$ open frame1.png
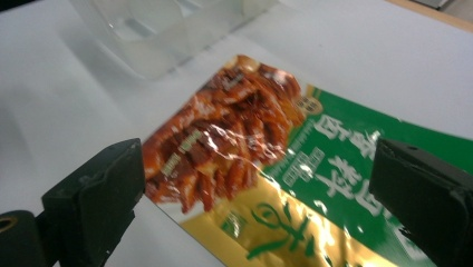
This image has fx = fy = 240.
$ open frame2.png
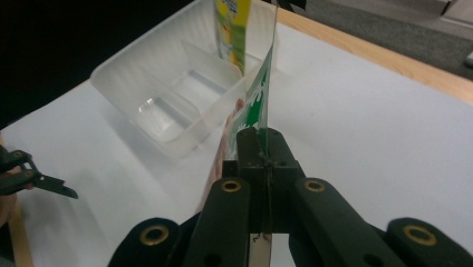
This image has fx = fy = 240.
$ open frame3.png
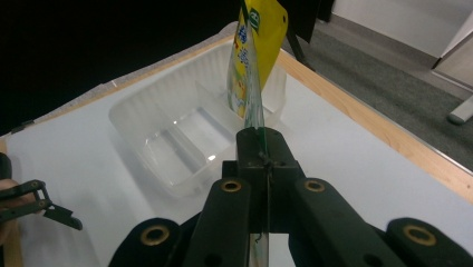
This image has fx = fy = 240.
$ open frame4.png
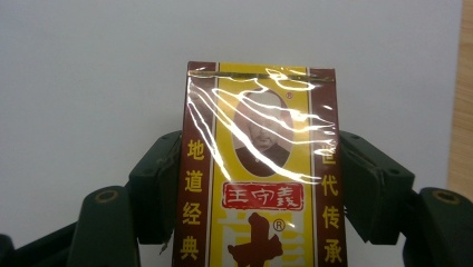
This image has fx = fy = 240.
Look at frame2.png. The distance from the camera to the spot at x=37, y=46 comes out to 39.6 inches.
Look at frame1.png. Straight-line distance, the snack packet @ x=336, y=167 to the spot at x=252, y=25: 8.1 inches.
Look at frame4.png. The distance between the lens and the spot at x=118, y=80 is 6.1 inches.
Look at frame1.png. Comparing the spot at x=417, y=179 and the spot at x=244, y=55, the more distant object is the spot at x=244, y=55.
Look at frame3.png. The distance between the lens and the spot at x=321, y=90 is 18.8 inches.
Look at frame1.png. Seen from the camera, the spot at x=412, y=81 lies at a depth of 8.9 inches.
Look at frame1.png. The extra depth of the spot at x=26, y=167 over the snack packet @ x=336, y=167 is 1.2 inches.
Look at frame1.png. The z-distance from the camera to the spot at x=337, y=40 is 10.5 inches.
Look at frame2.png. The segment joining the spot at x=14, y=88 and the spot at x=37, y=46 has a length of 8.5 inches.
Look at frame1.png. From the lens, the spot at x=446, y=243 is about 2.4 inches away.
